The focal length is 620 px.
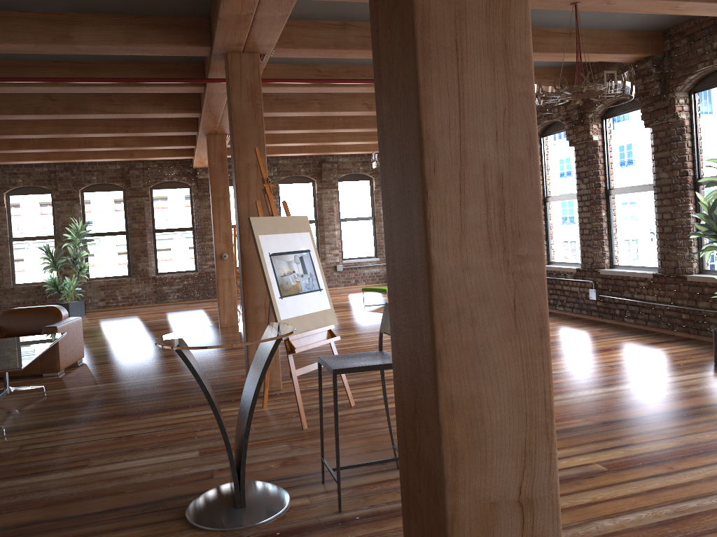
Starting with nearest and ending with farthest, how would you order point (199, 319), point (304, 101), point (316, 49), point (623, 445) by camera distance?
1. point (623, 445)
2. point (316, 49)
3. point (304, 101)
4. point (199, 319)

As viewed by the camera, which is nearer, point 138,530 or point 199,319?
point 138,530

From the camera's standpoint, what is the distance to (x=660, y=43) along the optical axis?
22.4ft

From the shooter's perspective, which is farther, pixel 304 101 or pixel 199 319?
pixel 199 319

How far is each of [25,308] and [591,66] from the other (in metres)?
6.81

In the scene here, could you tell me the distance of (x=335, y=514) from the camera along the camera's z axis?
3.10 metres

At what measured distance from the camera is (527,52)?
1.41 m

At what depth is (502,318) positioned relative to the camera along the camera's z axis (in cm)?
139

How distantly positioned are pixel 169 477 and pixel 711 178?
492cm

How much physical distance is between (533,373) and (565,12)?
5.47 m

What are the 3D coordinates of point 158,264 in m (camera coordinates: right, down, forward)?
(-4.62, 0.57, 14.33)

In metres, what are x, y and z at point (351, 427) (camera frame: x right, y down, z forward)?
(-0.05, 1.35, 4.46)

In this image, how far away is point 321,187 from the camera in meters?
15.2

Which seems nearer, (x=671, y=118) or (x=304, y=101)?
(x=671, y=118)

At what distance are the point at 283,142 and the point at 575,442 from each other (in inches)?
344

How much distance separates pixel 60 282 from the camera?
13031 mm

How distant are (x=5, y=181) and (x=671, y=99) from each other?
1276 cm

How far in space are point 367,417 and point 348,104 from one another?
5.34m

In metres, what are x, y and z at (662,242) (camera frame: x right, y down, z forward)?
(3.48, 0.04, 7.11)

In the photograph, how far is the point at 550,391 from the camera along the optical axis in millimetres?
1419

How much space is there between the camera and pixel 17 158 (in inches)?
459

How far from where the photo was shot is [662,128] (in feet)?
22.9

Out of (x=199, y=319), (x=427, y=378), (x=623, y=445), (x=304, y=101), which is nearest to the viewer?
(x=427, y=378)
